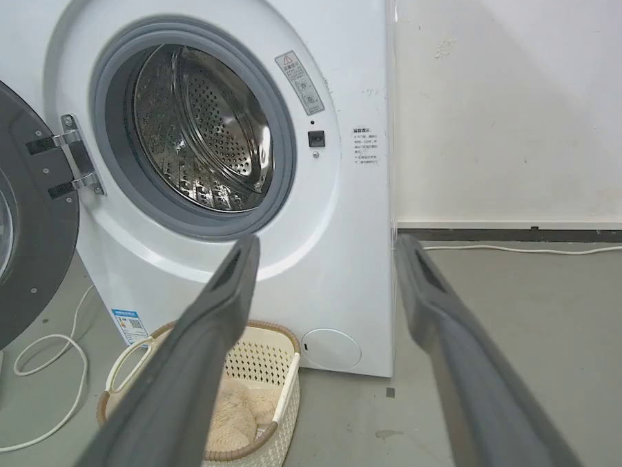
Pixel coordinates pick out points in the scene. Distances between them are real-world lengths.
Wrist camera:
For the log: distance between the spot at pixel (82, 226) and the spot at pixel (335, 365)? 0.546 m
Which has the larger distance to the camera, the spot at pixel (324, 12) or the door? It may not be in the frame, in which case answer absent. the door
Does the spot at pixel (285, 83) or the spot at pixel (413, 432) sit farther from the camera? the spot at pixel (413, 432)
